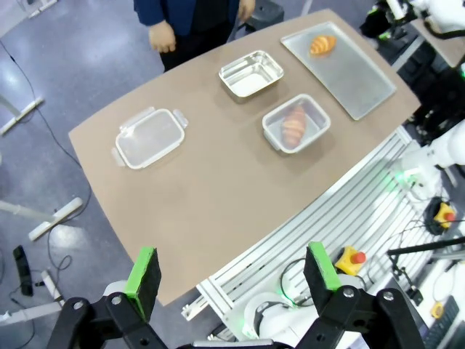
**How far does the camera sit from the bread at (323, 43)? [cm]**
84.8

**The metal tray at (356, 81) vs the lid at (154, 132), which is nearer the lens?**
lid

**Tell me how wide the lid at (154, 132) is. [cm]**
21.5

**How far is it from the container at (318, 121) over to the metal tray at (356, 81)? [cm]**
28.4

